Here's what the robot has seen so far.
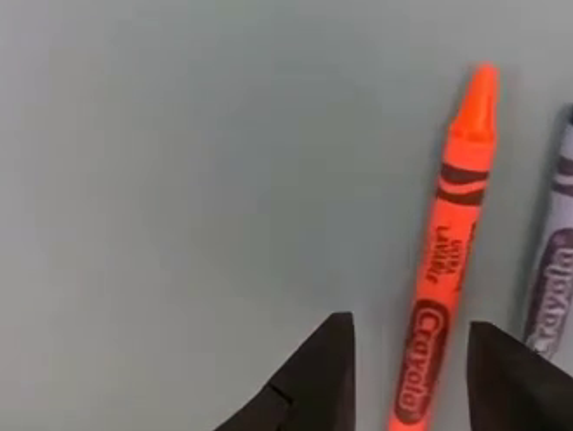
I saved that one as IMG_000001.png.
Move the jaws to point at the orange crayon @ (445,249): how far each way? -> right: 0.5 cm, up: 1.9 cm
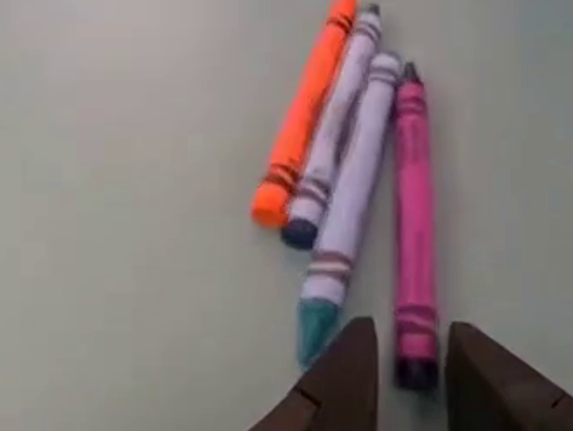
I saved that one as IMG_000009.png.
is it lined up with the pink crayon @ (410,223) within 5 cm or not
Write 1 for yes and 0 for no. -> 1
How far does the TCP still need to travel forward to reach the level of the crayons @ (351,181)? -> 2.2 cm
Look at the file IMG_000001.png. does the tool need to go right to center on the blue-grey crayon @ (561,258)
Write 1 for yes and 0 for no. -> 1
